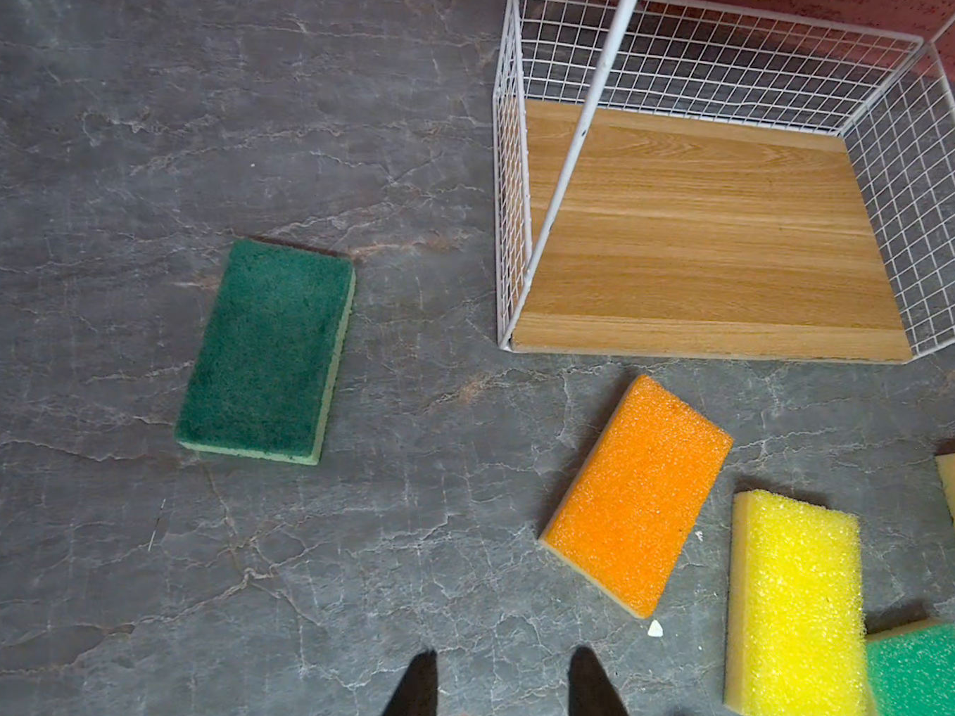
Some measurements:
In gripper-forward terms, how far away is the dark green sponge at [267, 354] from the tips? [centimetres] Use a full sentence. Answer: The forward offset of the dark green sponge at [267, 354] from the gripper's fingertips along the approach axis is 18.7 cm.
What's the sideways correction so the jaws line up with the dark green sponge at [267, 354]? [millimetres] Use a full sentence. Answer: Measured sideways from the fingers, the position of the dark green sponge at [267, 354] is 127 mm left.
